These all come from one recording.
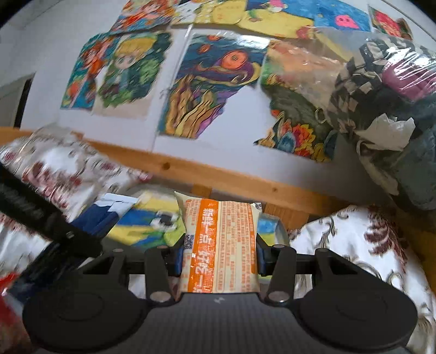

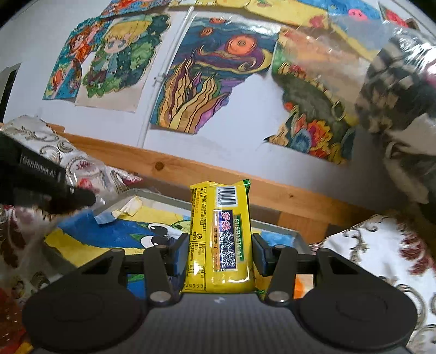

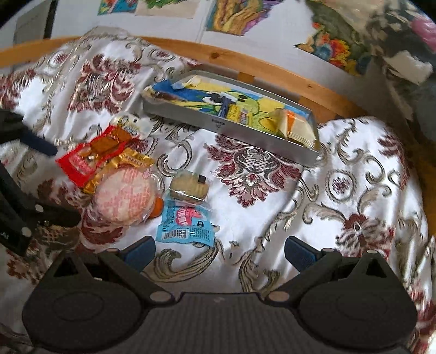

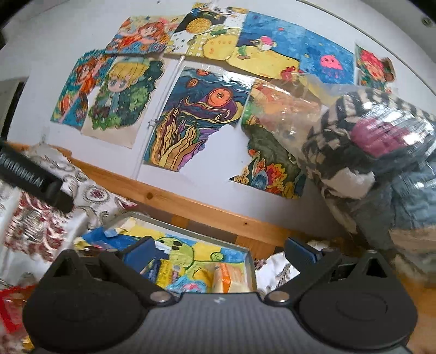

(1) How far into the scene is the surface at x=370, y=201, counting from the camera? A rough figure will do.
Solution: About 13 inches.
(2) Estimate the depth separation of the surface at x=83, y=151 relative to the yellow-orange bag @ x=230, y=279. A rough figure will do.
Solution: Estimated 13 inches.
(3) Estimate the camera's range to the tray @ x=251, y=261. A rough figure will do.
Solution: Roughly 19 inches from the viewpoint.
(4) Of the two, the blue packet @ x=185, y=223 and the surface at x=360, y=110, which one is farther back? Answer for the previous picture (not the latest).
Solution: The more distant is the surface at x=360, y=110.
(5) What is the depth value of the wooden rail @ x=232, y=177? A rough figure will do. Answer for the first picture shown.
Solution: I'd estimate 20 inches.
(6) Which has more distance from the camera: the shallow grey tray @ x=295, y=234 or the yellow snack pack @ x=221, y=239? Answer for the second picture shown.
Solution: That's the shallow grey tray.
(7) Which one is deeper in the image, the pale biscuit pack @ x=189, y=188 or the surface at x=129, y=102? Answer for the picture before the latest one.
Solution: The surface at x=129, y=102 is further away.
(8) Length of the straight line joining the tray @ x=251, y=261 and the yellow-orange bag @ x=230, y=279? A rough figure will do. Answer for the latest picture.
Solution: They're about 7 inches apart.
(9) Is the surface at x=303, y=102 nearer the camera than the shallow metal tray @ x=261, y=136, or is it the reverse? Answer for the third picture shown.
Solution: The shallow metal tray @ x=261, y=136, I think.
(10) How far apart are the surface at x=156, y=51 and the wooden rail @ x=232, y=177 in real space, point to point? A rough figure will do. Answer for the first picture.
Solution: Best guess: 21 inches.
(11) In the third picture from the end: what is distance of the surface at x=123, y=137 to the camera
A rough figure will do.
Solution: 20 inches.
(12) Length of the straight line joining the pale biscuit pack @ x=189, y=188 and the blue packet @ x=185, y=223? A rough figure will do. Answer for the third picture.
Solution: Somewhere around 2 inches.
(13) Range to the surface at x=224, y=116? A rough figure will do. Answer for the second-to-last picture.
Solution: The camera is 15 inches from the surface at x=224, y=116.
